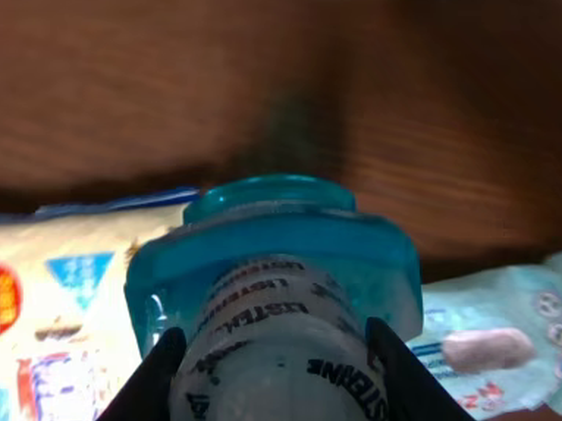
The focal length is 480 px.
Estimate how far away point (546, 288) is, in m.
0.236
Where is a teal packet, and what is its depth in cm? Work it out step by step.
Location: (499, 346)
Opposite edges: (490, 270), (507, 411)
Apparent size = √((507 − 490)² + (411 − 270)²) = 142 px
Real size ≈ 7.0 cm
Distance = focal length × real size ÷ apparent size = 480 × 7.0 ÷ 142 = 23.7 cm
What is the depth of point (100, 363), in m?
0.221
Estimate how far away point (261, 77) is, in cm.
26.5
